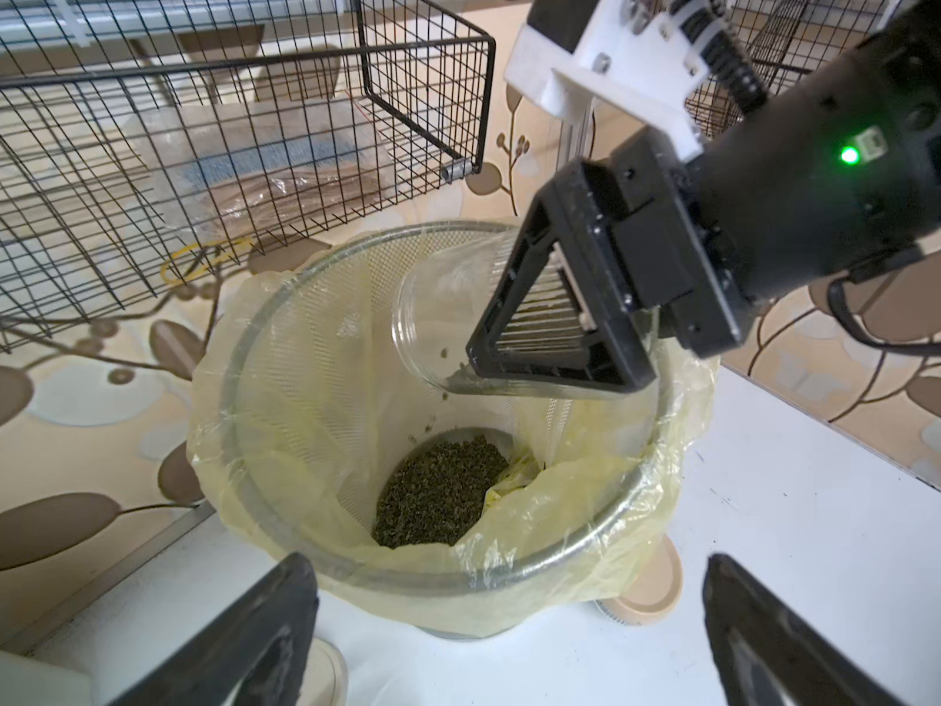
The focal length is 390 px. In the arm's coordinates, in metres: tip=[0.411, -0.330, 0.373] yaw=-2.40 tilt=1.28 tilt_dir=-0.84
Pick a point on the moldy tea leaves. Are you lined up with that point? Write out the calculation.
Moldy tea leaves: at (436, 489)
Where the gripper would land if it went straight down: below the image
Offset right in the image ≈ -0.068 m
Offset up in the image ≈ 0.189 m
Image right, in the arm's axes = (cos(yaw), sin(yaw)) = (cos(-2.40), sin(-2.40)) = (-0.737, -0.675)
Image up, in the arm's axes = (-sin(yaw), cos(yaw)) = (0.675, -0.737)
Move = offset right * image right + offset up * image up = -0.068 * (-0.737, -0.675) + 0.189 * (0.675, -0.737) = (0.178, -0.093) m
Target = tip + move = (0.411, -0.330) + (0.178, -0.093) = (0.589, -0.423) m
Distance to move = sqrt(0.178^2 + (-0.093)^2) = 0.201 m
Lined up (within 0.02 m)? 0.201 >= 0.02, so no
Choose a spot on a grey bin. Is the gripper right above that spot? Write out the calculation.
Grey bin: at (233, 378)
Where the gripper would land if it went straight down: below the image
Offset right in the image ≈ -0.151 m
Offset up in the image ≈ 0.114 m
Image right, in the arm's axes = (cos(yaw), sin(yaw)) = (cos(-2.40), sin(-2.40)) = (-0.737, -0.675)
Image up, in the arm's axes = (-sin(yaw), cos(yaw)) = (0.675, -0.737)
Move = offset right * image right + offset up * image up = -0.151 * (-0.737, -0.675) + 0.114 * (0.675, -0.737) = (0.188, 0.018) m
Target = tip + move = (0.411, -0.330) + (0.188, 0.018) = (0.599, -0.312) m
Distance to move = sqrt(0.188^2 + 0.018^2) = 0.189 m
Lined up (within 0.02 m)? 0.189 >= 0.02, so no
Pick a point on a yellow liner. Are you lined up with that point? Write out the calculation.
Yellow liner: at (589, 489)
Where the gripper would land if it went straight down: below the image
Offset right in the image ≈ 0.042 m
Offset up in the image ≈ 0.062 m
Image right, in the arm's axes = (cos(yaw), sin(yaw)) = (cos(-2.40), sin(-2.40)) = (-0.737, -0.675)
Image up, in the arm's axes = (-sin(yaw), cos(yaw)) = (0.675, -0.737)
Move = offset right * image right + offset up * image up = 0.042 * (-0.737, -0.675) + 0.062 * (0.675, -0.737) = (0.011, -0.074) m
Target = tip + move = (0.411, -0.330) + (0.011, -0.074) = (0.422, -0.404) m
Distance to move = sqrt(0.011^2 + (-0.074)^2) = 0.075 m
Lined up (within 0.02 m)? 0.075 >= 0.02, so no
